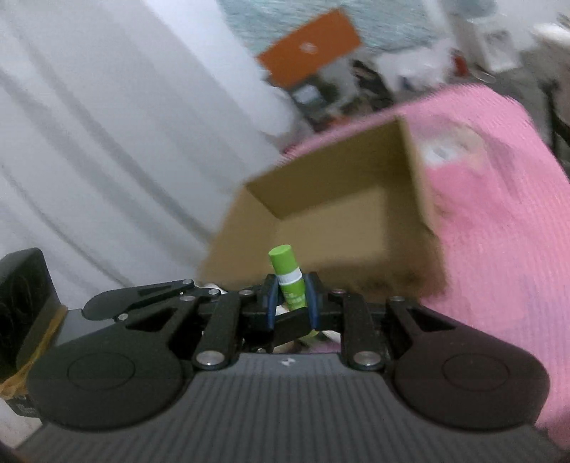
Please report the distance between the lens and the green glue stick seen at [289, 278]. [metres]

0.132

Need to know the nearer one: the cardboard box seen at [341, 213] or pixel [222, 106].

cardboard box seen at [341, 213]

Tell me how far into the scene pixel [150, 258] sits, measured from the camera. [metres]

1.125

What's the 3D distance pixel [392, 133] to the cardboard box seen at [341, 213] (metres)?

0.163

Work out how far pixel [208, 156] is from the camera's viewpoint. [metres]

1.469

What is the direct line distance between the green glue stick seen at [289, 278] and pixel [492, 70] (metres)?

1.730

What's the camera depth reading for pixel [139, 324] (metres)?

0.067

